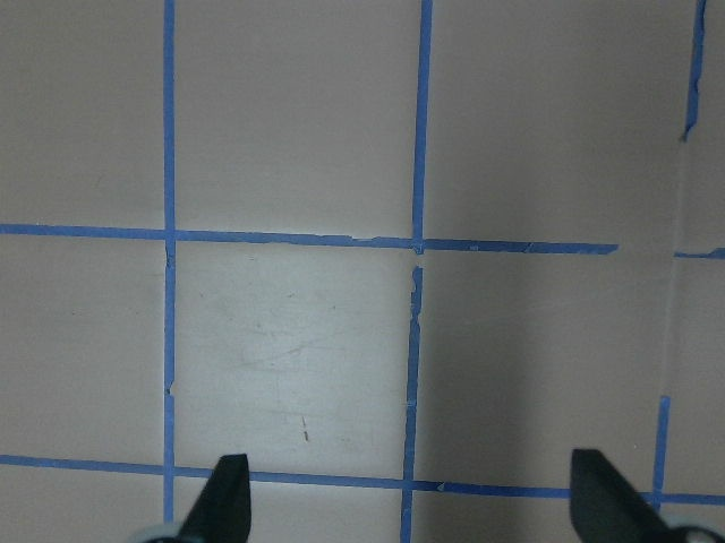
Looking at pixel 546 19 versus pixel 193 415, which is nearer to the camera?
pixel 546 19

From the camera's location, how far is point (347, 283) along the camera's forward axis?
505mm

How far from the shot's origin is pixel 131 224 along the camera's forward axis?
0.509m

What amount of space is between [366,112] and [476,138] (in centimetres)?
10.5

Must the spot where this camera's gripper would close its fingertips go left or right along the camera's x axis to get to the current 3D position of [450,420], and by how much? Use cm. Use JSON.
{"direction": "right", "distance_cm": 7.0}

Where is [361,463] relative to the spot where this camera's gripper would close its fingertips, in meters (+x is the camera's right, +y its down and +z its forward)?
(-0.016, 0.131, 0.360)

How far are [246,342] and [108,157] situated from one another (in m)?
0.222

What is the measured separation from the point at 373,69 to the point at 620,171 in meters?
0.246

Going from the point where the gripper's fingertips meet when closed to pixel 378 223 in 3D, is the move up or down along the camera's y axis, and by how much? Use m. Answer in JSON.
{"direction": "up", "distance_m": 0.105}

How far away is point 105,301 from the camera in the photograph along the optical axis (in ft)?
1.699

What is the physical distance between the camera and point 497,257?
49.5 cm

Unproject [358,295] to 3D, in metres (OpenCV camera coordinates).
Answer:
(-0.007, 0.021, 0.505)

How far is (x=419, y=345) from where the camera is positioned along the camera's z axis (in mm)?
507

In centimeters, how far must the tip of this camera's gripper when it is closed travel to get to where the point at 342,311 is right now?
34.9

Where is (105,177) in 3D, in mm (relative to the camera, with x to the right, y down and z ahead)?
(-250, -93, 506)

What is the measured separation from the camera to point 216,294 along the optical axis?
20.15 inches

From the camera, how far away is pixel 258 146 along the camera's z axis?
0.496m

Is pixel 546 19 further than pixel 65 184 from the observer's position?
No

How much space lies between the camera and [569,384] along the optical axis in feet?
1.651

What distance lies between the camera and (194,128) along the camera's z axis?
0.498 meters

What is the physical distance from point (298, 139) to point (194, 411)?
28.6 centimetres

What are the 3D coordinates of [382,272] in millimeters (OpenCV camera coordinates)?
(16, -2, 502)

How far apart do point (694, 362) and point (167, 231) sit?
0.519m

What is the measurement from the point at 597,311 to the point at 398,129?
0.833ft
